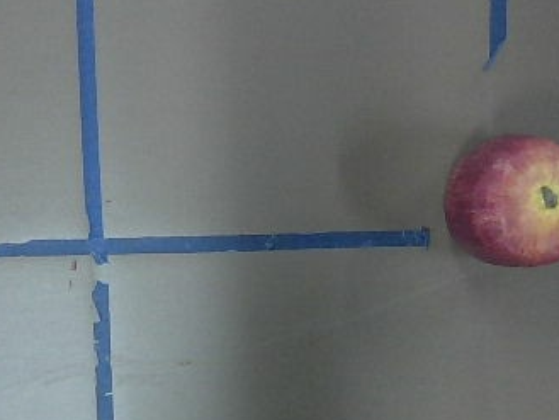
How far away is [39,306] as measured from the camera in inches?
18.36

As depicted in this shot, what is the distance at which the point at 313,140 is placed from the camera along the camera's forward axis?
1.555 ft

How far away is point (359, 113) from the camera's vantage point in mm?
475

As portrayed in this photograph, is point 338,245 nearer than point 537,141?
No

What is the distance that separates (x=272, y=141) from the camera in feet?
1.549

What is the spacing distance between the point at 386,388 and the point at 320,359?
45 millimetres

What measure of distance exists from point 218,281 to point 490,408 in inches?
7.31

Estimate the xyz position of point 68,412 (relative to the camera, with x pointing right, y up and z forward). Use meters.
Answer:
(-0.129, -0.124, 0.471)

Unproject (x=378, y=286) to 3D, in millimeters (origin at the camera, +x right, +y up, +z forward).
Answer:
(60, -47, 481)

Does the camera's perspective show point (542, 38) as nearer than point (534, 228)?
No

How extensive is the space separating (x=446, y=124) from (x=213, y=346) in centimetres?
19.2

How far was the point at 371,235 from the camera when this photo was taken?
0.478 meters

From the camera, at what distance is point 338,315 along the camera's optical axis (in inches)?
18.90

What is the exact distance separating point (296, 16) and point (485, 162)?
0.138 meters

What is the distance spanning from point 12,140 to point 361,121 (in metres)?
0.207

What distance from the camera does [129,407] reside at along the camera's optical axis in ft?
1.553

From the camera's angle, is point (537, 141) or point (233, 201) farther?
point (233, 201)

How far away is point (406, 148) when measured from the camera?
1.571 feet

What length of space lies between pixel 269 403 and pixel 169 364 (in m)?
0.066

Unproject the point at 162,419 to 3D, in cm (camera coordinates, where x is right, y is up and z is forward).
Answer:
(-7.2, -12.9, 47.5)

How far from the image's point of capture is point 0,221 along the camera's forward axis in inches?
18.21
